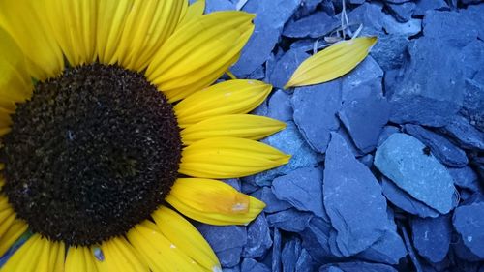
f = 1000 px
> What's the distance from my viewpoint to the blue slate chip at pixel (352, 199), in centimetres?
Looks like 52.9 centimetres.
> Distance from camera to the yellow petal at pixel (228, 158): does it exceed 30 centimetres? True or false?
True.
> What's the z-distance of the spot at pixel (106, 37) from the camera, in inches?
I'd say 20.2 inches.
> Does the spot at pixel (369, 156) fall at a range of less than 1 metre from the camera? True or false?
True.
